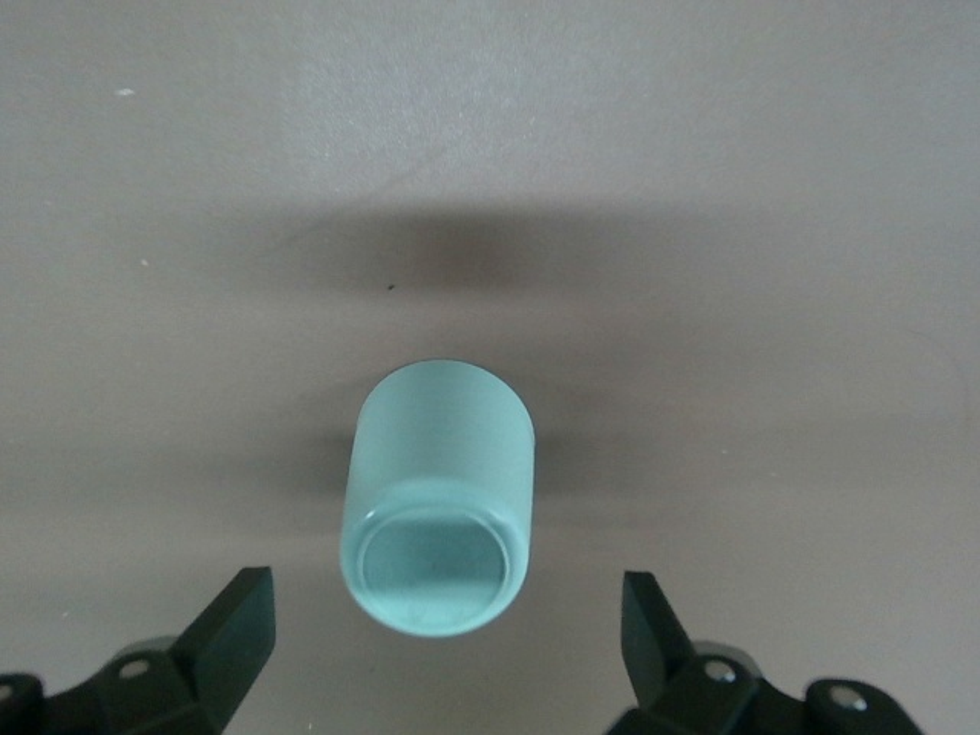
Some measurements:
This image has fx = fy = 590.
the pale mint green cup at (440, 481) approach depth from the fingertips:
1.0cm
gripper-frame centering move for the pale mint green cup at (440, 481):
0.5cm to the left, 2.7cm up
